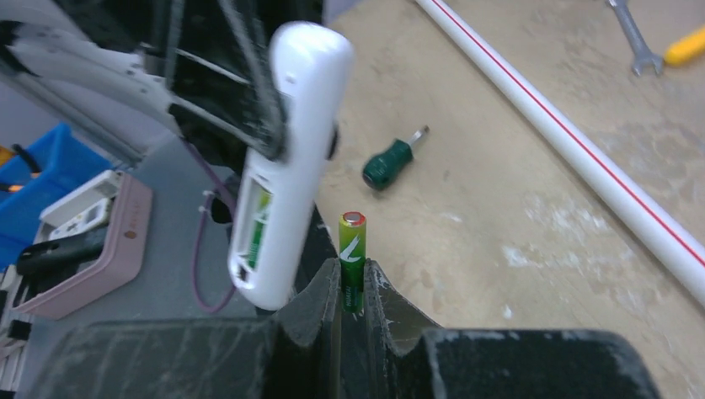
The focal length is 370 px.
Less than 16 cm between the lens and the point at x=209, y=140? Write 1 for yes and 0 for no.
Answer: 0
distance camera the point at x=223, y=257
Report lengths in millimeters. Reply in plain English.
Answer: The point at x=223, y=257 has a depth from the camera of 463 mm.
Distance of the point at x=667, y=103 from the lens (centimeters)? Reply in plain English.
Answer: The z-distance from the camera to the point at x=667, y=103 is 31.4 cm.
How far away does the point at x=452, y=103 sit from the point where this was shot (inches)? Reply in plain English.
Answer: Looking through the camera, the point at x=452, y=103 is about 16.8 in away.
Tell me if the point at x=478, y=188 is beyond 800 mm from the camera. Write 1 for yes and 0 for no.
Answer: 0
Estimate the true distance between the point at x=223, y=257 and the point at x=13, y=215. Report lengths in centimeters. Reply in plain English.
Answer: distance from the point at x=223, y=257 to the point at x=13, y=215 is roughly 42.2 cm
